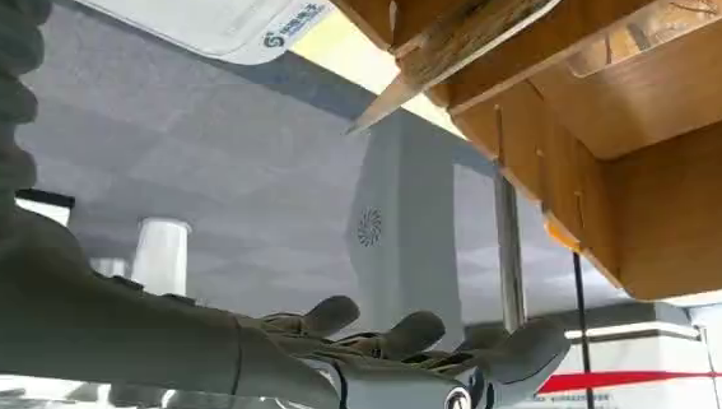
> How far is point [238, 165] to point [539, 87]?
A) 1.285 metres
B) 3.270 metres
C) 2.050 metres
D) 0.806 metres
C)
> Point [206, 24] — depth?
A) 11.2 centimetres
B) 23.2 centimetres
B)
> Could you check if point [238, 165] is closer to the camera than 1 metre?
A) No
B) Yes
A)
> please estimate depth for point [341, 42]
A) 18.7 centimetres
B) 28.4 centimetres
B)
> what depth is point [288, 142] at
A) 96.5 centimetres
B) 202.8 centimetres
B)
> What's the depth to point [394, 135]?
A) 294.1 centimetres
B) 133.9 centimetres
B)
